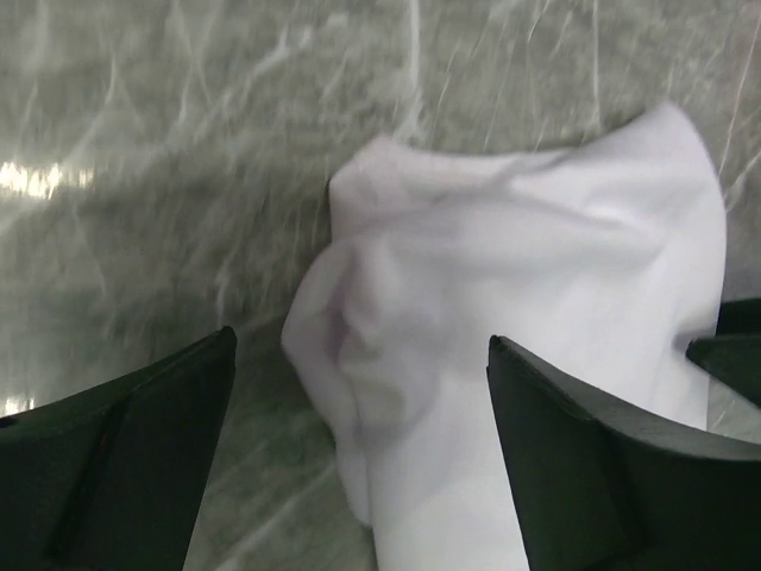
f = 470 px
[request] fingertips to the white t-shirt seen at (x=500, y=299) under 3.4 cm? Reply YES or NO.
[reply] NO
